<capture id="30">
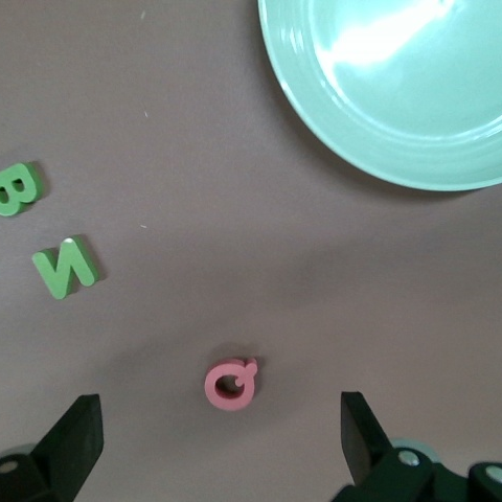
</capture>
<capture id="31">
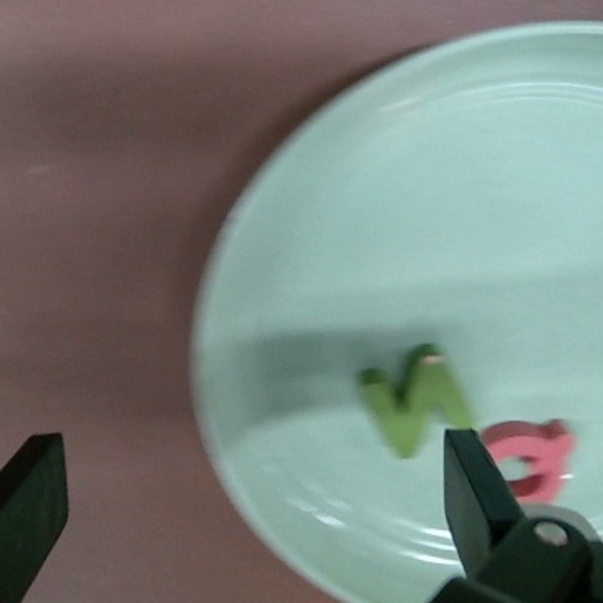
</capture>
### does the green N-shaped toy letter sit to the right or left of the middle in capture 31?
right

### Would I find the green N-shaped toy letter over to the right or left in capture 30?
left

